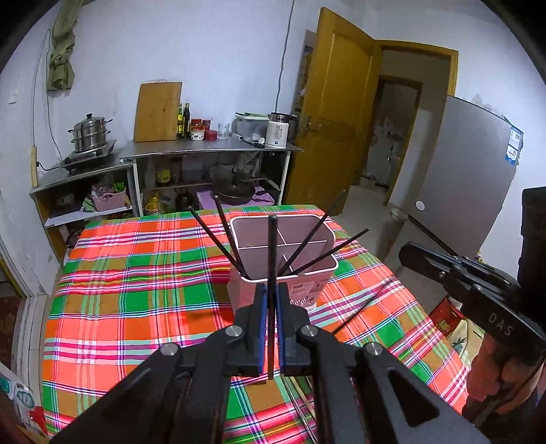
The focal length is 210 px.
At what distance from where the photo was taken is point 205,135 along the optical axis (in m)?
1.347

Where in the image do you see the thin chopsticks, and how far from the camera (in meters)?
(215,240), 0.213 meters

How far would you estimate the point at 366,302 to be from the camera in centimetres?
37.7

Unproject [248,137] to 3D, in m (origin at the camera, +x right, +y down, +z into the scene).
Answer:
(-0.158, -0.713, 1.422)

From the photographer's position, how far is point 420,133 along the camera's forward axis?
201.2 cm

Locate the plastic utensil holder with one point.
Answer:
(290,290)

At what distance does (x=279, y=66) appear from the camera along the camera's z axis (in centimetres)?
133.3

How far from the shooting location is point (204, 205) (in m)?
1.380

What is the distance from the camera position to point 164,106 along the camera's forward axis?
112.0 cm

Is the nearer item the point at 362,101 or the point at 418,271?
the point at 418,271

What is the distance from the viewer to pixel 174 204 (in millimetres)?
1550

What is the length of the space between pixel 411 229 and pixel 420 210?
0.124m

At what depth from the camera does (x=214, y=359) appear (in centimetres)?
6.2

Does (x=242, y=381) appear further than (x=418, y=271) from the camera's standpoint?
Yes

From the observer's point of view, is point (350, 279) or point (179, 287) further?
point (350, 279)

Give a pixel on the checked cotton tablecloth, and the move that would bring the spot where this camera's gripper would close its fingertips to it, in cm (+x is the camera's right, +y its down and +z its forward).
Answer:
(143, 279), offset (-23.2, 4.8, 20.0)

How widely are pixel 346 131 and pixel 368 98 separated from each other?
1.477 feet

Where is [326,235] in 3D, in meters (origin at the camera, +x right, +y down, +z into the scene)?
(0.089, 0.001, 0.322)

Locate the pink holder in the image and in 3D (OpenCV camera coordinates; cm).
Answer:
[317,273], at (6.5, 5.3, 28.2)

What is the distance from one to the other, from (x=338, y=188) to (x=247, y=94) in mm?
1248

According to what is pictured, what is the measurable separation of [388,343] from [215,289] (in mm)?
329
